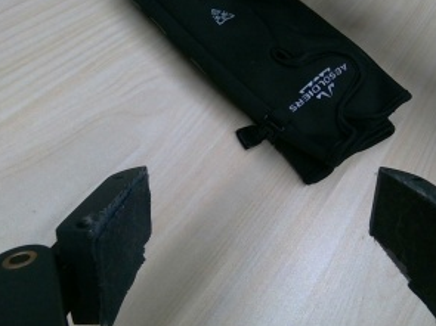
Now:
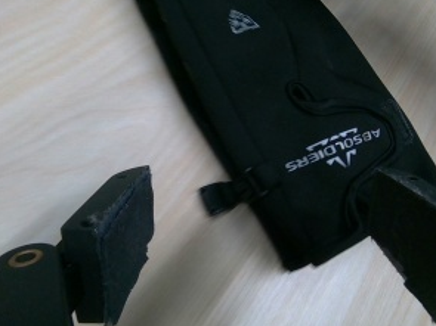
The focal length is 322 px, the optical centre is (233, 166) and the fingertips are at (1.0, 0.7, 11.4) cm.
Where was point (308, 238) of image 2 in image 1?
[322, 146]
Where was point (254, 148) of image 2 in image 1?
[263, 102]
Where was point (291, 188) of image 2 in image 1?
[298, 121]
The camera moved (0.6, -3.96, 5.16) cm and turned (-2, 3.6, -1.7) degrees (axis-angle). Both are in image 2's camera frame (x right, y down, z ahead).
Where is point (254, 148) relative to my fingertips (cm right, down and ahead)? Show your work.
Match in image 1: (263, 102)
Lens distortion: small
Without the rotation = (263, 102) rotated by (2, -3.6, 1.7) degrees = (245, 91)
Parallax in y = 91 − 148 = -57 px
Pixels from centre = 91 − 166 = -75 px
Depth = (focal length × move down − pixels from centre × move ahead) / parallax = (322 × (-3.96) − (-75) × 5.16) / (-57) = (-1275.12 − (-387)) / (-57) = -888.12 / (-57) = 15.6 cm
Right of the camera = (x − centre x) × depth / focal length = (254 − 233) × 15.6 / 322 = 1.0 cm
Down from the camera = (y − centre y) × depth / focal length = (148 − 166) × 15.6 / 322 = -0.9 cm
Offset = (right, down, depth) − fingertips = (1.0, -0.9, 15.6) − (1.0, 0.7, 11.4) = (0.0, -1.6, 4.2) cm
Between the fingers? no
